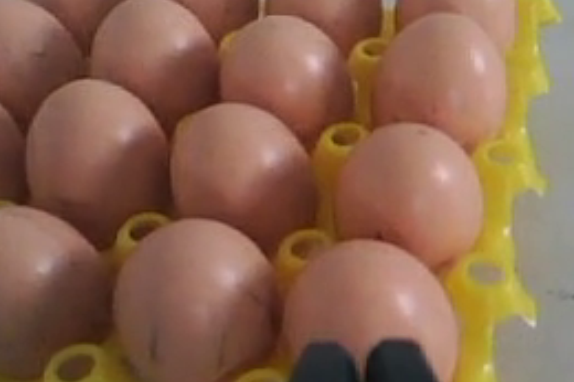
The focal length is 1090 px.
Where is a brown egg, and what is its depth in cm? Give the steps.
Position in the image: (193, 296)
Opposite edges: (124, 354), (264, 257)
Size in the image = √((264 − 124)² + (354 − 257)²) = 170 px
Actual size ≈ 4.3 cm
Depth = focal length × actual size ÷ size in the image = 1090 × 4.3 ÷ 170 = 27.6 cm
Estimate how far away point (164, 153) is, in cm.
33.3
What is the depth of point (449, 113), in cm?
33.1
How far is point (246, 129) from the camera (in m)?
0.310
